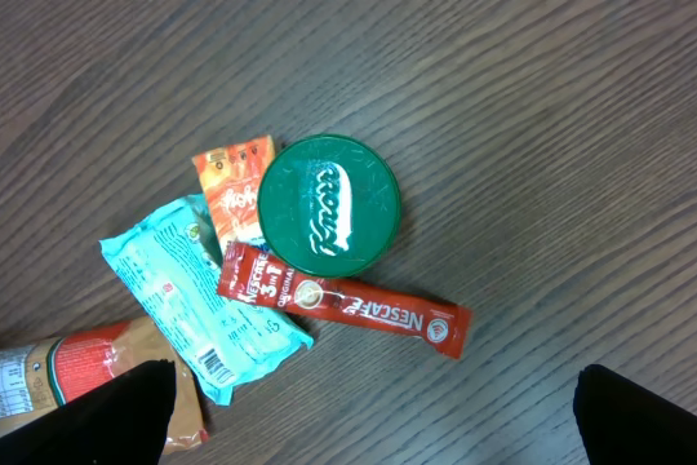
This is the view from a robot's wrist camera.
Which side edge, right or left, would the barcode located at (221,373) leave the frame through if it took the longest horizontal path out? Right.
Would pulling the teal packet located at (232,337) to the left bring it closer to the centre of the photo? No.
Between the teal packet located at (232,337) and the image centre, which has the larger pixel x-coordinate, the centre or the object? The centre.
Which way should the barcode slide to reach the nearer side edge of the photo, left or right? Left.
